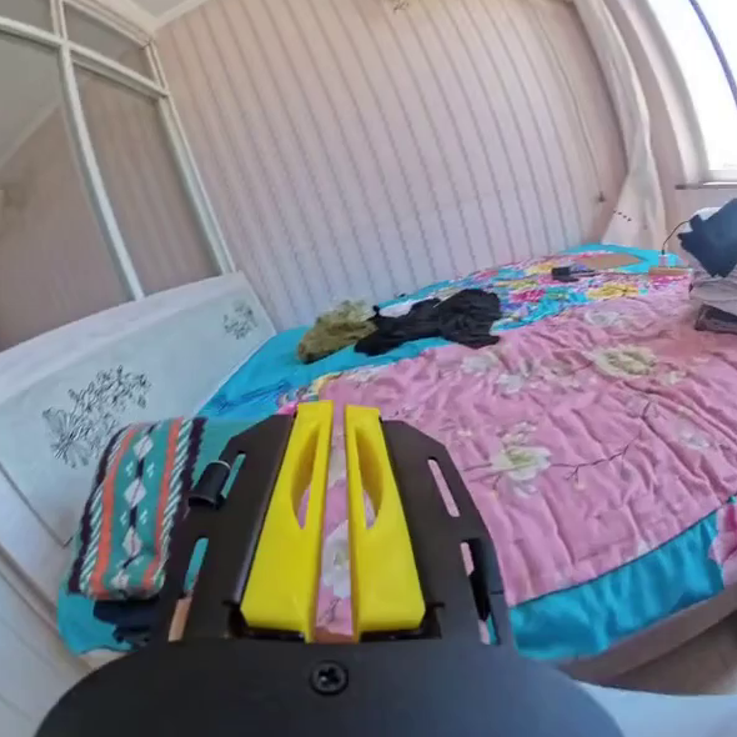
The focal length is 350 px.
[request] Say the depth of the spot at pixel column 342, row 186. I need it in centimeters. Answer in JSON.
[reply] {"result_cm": 195.2}
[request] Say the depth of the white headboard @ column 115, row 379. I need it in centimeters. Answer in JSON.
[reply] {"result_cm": 88.3}
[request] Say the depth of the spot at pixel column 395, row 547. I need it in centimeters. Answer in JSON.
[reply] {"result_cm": 7.0}
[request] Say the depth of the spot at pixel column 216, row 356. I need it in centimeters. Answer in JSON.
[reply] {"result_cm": 146.0}
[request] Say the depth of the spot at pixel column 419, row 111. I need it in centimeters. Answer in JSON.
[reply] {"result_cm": 177.9}
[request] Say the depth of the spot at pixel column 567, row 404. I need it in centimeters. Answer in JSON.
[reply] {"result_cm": 60.7}
